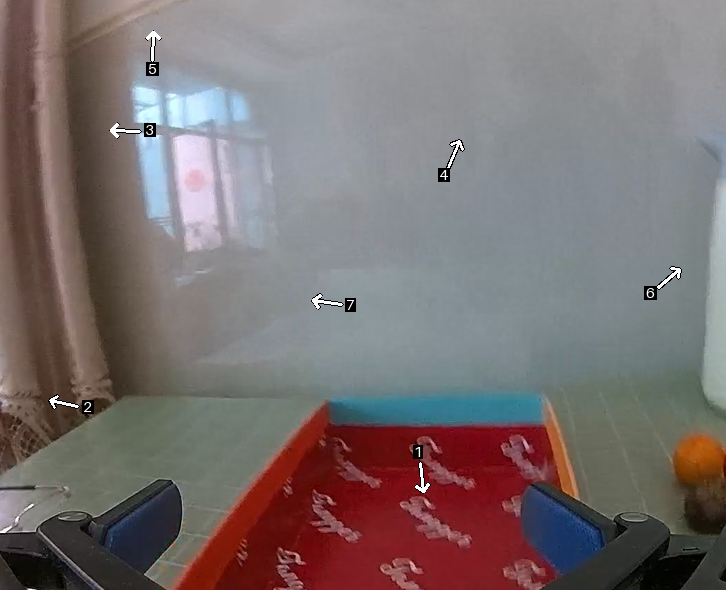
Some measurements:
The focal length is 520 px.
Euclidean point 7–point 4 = 24.3 centimeters
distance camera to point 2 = 61.6 centimeters
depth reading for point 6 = 47.6 centimeters
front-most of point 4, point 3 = Point 4
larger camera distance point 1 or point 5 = Point 5
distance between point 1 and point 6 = 36.2 centimeters
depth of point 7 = 59.7 centimeters
